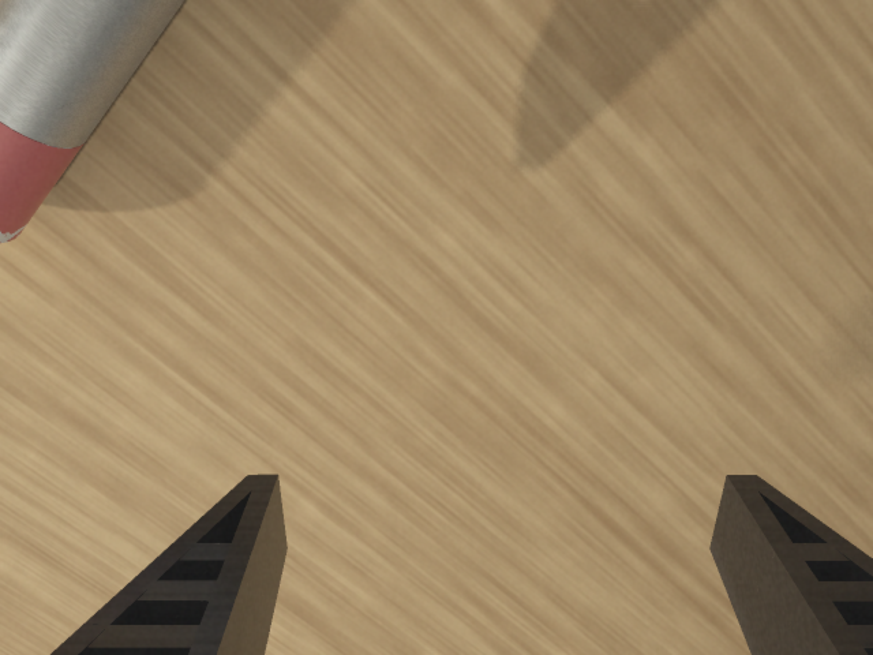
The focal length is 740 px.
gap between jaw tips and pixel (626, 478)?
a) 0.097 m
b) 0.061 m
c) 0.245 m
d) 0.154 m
b

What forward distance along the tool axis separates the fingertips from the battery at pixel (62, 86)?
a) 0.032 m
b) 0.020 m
a

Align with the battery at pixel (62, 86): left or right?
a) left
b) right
a

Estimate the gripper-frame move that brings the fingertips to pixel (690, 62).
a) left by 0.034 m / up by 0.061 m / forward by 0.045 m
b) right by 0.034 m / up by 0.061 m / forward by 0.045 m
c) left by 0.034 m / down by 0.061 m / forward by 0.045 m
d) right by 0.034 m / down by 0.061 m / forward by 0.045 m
b

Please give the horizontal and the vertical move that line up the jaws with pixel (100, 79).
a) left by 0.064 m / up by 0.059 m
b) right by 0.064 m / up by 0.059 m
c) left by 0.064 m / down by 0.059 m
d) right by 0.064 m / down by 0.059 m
a

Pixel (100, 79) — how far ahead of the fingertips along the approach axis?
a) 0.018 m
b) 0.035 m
b

